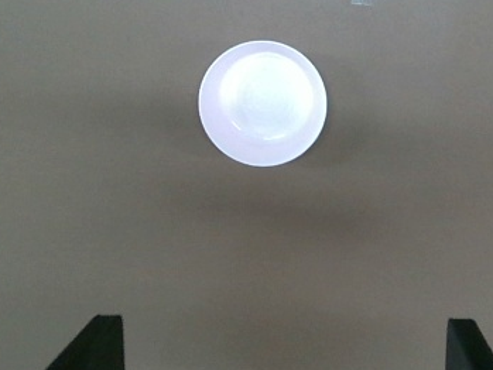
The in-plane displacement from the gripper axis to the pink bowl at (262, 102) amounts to 53 mm left and 47 mm up.
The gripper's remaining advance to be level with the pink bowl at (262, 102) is 411 mm.
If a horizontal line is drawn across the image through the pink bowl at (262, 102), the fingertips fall below it.
